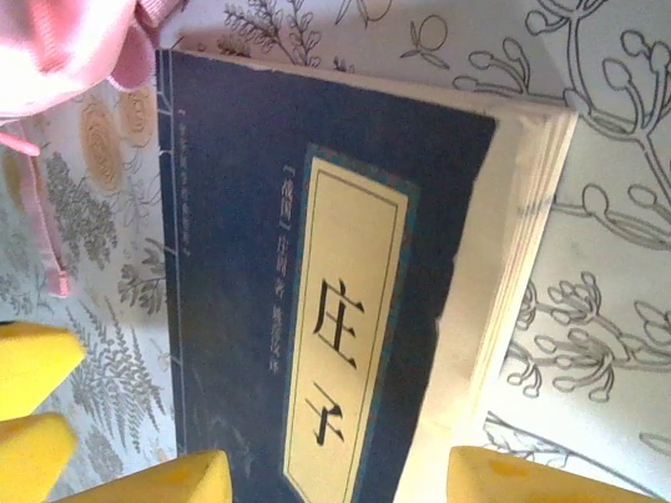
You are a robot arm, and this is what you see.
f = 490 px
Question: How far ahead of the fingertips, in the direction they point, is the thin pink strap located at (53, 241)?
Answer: Around 0.215 m to go.

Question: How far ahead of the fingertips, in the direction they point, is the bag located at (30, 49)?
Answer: Around 0.061 m to go.

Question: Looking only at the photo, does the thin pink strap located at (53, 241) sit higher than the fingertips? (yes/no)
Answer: Yes.

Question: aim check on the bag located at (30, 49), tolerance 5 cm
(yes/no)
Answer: No.

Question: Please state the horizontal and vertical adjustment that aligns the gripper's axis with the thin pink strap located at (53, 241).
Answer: Move the gripper 0.173 m left and 0.030 m down.

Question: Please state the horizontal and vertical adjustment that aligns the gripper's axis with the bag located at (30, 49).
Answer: To line the gripper up with the bag located at (30, 49) in its own frame, it should move 0.074 m left and 0.074 m up.

